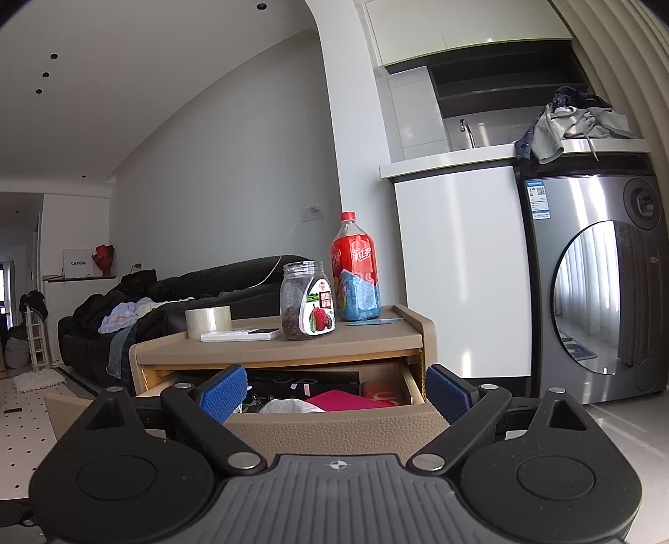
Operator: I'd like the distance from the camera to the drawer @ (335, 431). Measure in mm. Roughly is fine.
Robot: Approx. 176 mm.
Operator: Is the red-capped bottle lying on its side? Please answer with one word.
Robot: No
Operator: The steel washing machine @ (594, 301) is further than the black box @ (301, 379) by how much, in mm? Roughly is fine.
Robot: Approx. 318 mm.
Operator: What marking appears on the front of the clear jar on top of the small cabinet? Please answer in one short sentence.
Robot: The jar bears a label with a picture of dark red fruit and printed characters.
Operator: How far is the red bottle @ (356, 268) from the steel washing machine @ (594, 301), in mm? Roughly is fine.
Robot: Approx. 827 mm.
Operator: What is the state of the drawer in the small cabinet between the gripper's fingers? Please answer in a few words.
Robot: Open, with items inside
